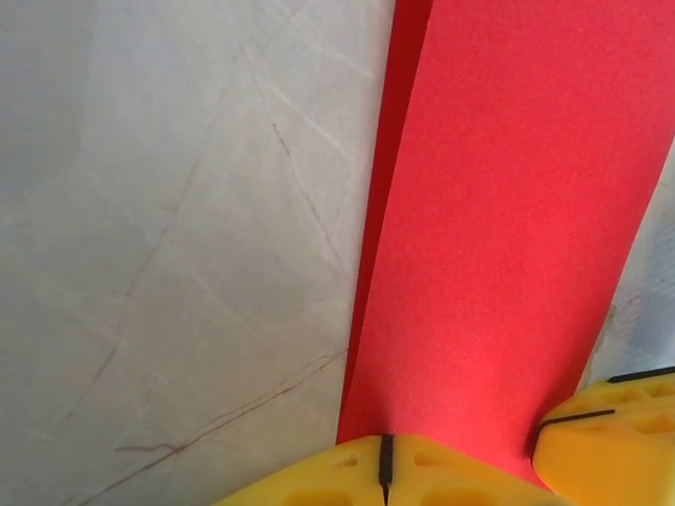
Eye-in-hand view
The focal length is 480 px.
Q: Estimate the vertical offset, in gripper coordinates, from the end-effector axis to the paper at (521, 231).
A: up 4.0 cm
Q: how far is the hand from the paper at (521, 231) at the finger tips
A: roughly 5.2 cm
